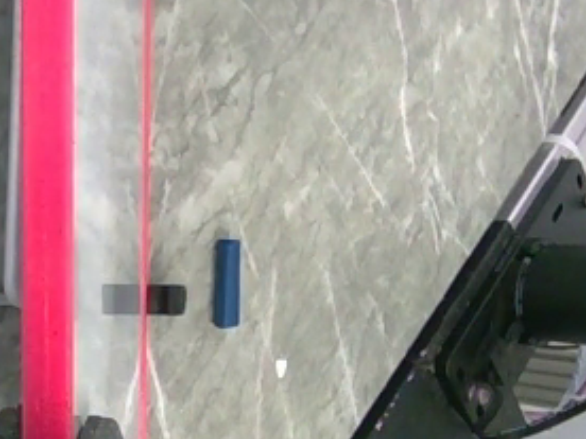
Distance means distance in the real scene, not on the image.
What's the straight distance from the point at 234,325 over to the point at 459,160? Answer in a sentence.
The straight-line distance between the point at 234,325 and the point at 459,160 is 216 millimetres.
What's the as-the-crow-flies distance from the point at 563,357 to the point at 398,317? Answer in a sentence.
As the crow flies, the point at 563,357 to the point at 398,317 is 167 millimetres.
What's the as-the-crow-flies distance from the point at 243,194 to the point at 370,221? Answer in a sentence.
Between the point at 243,194 and the point at 370,221, the distance is 100 millimetres.
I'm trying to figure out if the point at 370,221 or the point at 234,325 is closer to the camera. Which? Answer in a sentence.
When the point at 370,221 and the point at 234,325 are compared by distance to the camera, the closer is the point at 234,325.
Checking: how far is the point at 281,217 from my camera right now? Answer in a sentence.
The camera sees the point at 281,217 at a depth of 476 millimetres.
